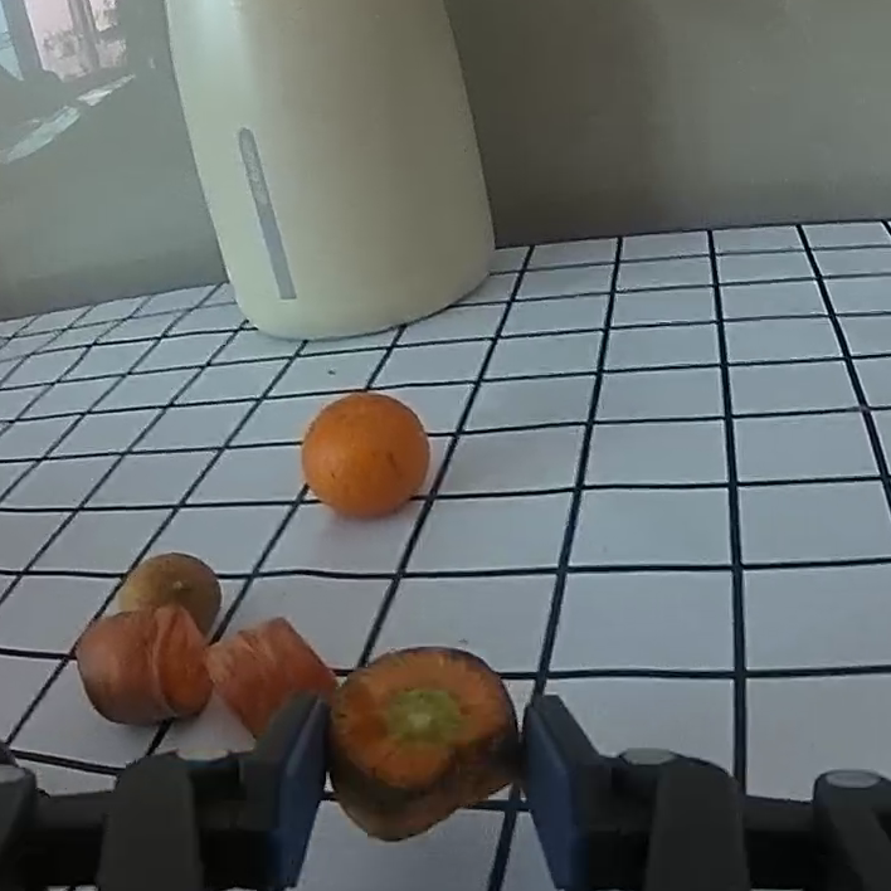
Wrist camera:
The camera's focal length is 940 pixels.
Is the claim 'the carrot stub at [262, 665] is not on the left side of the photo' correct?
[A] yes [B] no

B

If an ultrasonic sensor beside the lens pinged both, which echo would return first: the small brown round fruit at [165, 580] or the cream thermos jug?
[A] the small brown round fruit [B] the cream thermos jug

A

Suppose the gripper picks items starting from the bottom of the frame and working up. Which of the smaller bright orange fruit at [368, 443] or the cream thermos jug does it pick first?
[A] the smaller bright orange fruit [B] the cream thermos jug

A

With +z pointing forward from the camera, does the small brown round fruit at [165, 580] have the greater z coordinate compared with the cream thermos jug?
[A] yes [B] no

B

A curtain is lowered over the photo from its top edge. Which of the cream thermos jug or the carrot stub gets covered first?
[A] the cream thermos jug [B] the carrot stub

A

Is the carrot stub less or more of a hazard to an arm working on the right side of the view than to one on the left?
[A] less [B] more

A

